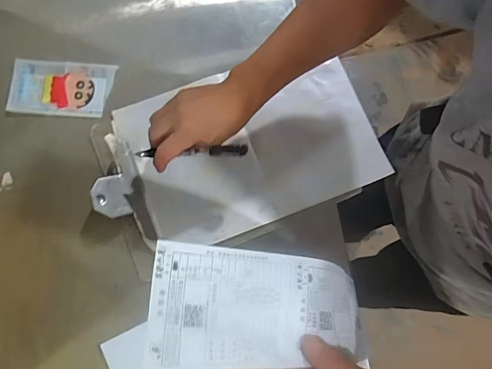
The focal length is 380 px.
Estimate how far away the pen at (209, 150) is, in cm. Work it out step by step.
Edges: (137, 152), (248, 150)
True size across the line of sight ≈ 13.5 cm
Size in the image = √((248 - 137)² + (152 - 150)²) = 111 px
Depth = focal length · true size / size in the image = 380 · 13.5 / 111 = 46.2 cm
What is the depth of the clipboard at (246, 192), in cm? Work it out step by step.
Edges: (89, 190), (376, 137)
True size across the line of sight ≈ 39.3 cm
Size in the image = √((376 - 89)² + (190 - 137)²) = 292 px
Depth = focal length · true size / size in the image = 380 · 39.3 / 292 = 51.1 cm
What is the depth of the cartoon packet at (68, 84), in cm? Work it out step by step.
Edges: (9, 85), (110, 92)
True size across the line of sight ≈ 14.3 cm
Size in the image = √((110 - 9)² + (92 - 85)²) = 101 px
Depth = focal length · true size / size in the image = 380 · 14.3 / 101 = 53.8 cm
